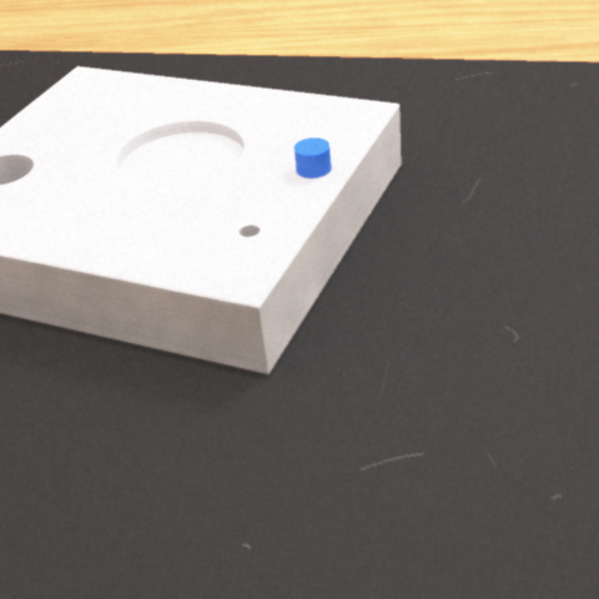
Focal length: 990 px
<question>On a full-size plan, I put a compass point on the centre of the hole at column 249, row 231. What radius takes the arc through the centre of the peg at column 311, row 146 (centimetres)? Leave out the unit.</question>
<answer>4.1</answer>
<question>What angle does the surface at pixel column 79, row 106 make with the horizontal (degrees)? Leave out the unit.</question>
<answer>0</answer>
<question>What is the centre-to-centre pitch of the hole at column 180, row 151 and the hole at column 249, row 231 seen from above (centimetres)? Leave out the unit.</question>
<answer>6.1</answer>
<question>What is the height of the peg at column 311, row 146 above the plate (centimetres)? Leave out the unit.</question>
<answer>0.9</answer>
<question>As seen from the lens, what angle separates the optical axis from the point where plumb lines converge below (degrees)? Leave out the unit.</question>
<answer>52</answer>
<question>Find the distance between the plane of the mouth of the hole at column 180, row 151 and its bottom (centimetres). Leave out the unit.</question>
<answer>0.5</answer>
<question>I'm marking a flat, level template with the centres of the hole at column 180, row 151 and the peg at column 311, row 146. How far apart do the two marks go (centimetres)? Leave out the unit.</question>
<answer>5.3</answer>
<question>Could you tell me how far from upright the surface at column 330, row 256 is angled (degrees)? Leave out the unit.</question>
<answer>0</answer>
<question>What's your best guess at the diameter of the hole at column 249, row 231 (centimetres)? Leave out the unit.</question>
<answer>0.7</answer>
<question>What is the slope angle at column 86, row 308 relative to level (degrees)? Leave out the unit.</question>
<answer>90</answer>
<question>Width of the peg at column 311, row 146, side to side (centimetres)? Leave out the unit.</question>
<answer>1.3</answer>
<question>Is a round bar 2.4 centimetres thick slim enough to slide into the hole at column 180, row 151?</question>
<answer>yes</answer>
